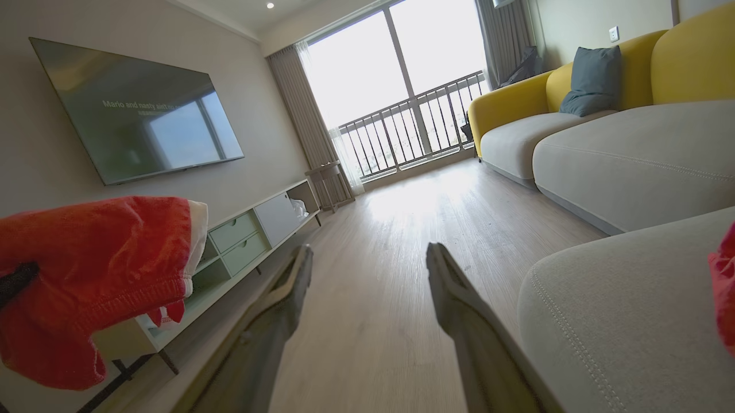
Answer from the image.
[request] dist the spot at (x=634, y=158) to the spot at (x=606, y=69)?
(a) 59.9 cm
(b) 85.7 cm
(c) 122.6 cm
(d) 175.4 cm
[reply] b
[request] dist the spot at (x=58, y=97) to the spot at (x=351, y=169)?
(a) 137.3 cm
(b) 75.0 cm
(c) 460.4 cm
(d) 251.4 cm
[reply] d
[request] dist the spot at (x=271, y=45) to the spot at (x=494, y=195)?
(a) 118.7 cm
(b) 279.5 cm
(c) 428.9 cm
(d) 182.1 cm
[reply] b
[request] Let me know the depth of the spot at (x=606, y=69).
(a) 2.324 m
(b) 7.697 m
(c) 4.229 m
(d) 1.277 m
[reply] d
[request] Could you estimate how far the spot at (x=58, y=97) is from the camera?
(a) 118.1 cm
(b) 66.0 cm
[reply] a
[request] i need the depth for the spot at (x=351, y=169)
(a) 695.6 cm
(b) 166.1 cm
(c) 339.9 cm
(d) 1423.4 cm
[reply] c
